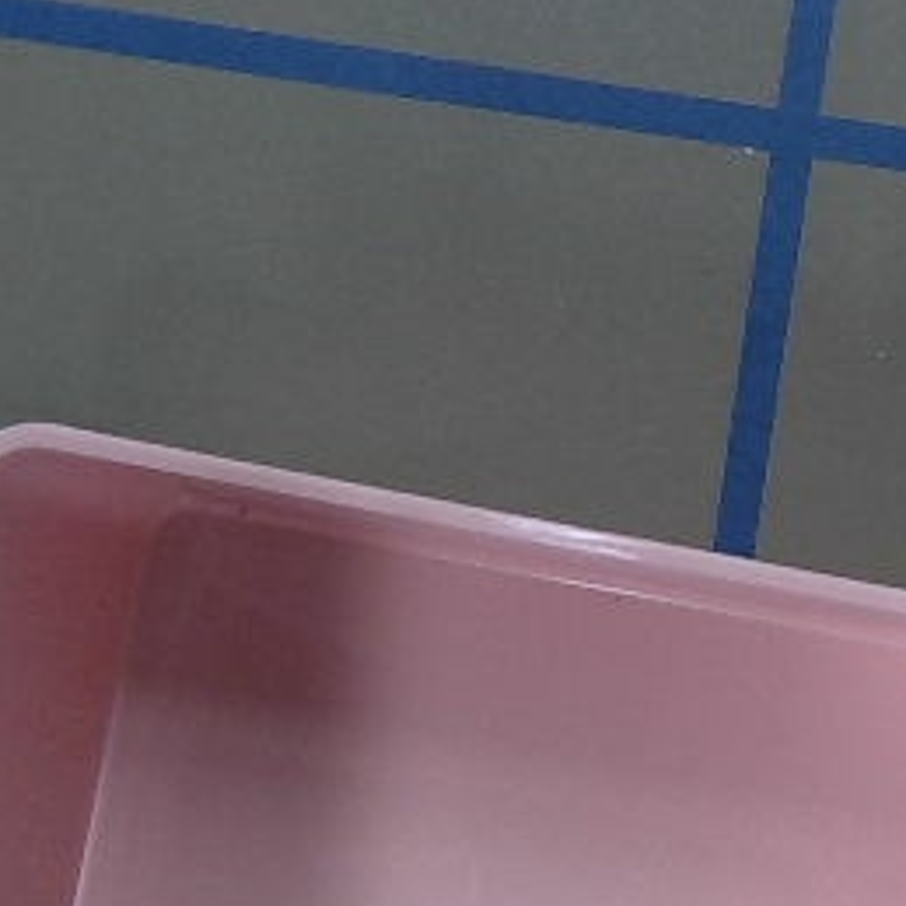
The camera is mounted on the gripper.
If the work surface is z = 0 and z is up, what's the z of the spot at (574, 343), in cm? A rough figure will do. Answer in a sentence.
The spot at (574, 343) is 0 centimetres above the work surface.
